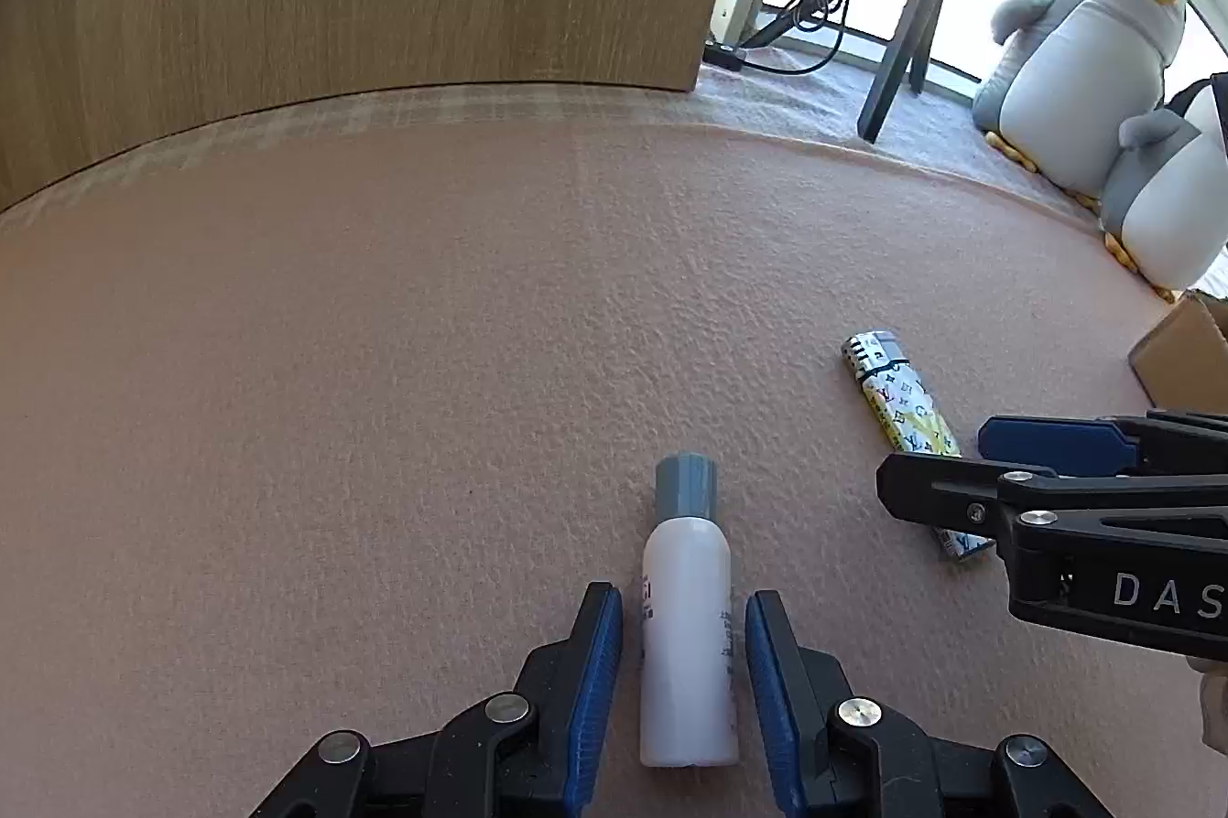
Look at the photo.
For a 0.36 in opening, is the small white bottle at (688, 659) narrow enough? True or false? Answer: False
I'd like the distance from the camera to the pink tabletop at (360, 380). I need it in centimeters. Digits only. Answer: 13.9
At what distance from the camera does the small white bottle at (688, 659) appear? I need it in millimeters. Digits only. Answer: 112
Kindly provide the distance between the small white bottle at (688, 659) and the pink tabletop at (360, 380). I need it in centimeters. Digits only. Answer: 11.5
